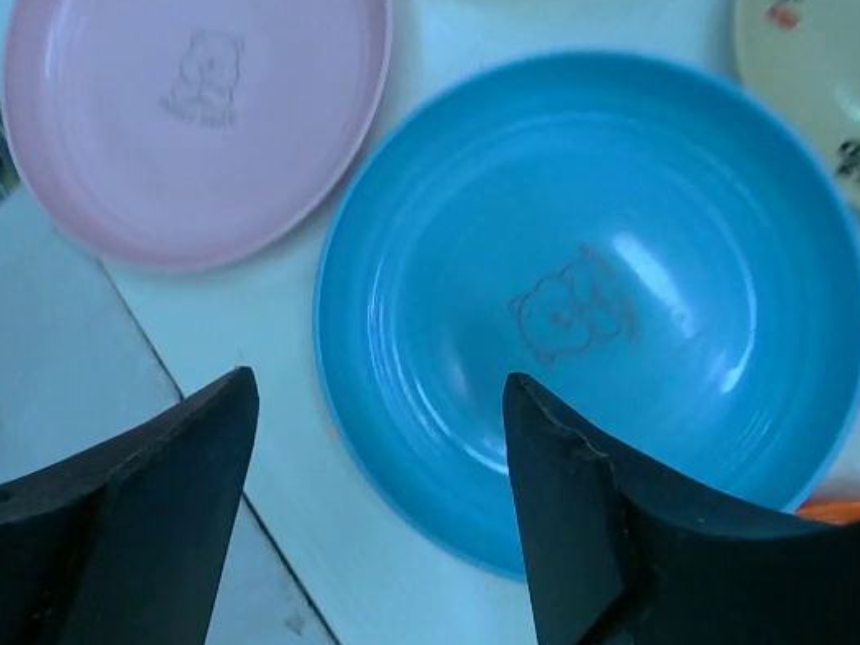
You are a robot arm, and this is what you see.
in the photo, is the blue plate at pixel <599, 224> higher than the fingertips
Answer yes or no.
Yes.
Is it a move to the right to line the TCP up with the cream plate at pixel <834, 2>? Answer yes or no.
yes
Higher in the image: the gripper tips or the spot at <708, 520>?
The gripper tips are higher in the image.
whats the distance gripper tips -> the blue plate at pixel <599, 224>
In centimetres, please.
Around 14.5 cm, I'd say.
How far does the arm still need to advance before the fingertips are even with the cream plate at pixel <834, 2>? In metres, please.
0.159 m.
